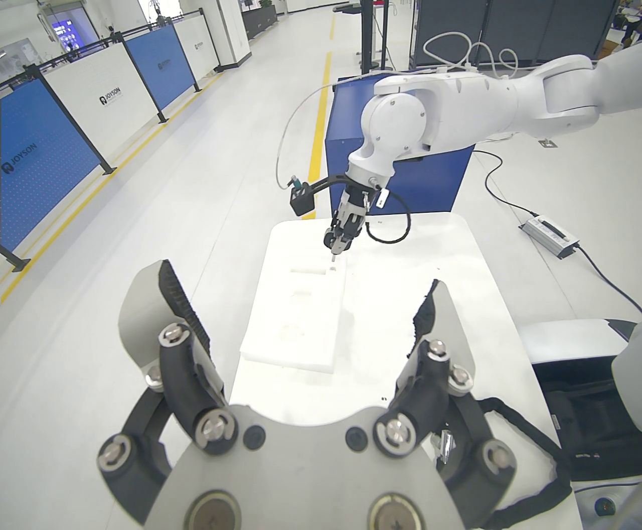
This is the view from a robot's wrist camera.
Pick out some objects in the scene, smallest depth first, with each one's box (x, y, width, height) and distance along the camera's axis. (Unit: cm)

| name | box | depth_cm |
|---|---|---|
| white foam tray | [240, 225, 107, 148] | 53.8 |
| blue partition panel | [325, 74, 148, 141] | 71.6 |
| silver power adapter | [520, 215, 59, 44] | 122.7 |
| white partition panel | [45, 43, 112, 117] | 265.4 |
| blue partition panel | [126, 26, 69, 83] | 344.8 |
| white partition panel | [174, 16, 46, 64] | 415.1 |

